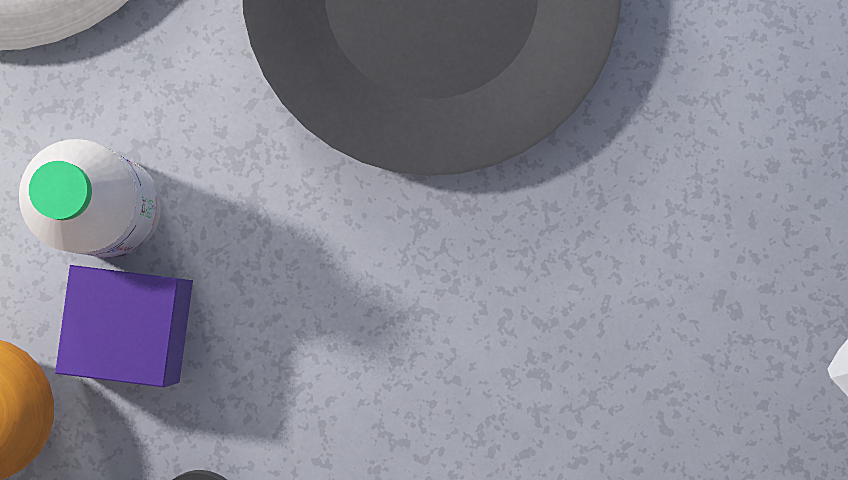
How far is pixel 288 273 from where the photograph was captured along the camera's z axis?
0.990 meters

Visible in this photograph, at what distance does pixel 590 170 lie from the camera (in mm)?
993

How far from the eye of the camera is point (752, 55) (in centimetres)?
99.6

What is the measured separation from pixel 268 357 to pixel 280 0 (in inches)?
8.35

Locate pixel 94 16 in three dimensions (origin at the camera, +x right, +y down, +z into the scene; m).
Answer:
(-0.194, -0.131, 0.975)

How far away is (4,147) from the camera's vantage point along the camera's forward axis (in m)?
0.993

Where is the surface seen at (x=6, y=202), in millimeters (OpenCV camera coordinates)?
(-250, -22, 992)

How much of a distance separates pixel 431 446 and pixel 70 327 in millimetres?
223

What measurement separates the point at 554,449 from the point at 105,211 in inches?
11.94

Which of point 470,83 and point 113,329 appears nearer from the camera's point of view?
point 113,329

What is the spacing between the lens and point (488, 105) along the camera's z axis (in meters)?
0.986

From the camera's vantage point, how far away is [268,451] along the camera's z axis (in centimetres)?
98.6

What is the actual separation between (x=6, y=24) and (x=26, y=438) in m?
0.245

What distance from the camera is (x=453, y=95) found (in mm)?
991

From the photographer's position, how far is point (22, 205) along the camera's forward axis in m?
0.888

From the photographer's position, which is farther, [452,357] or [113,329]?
[452,357]
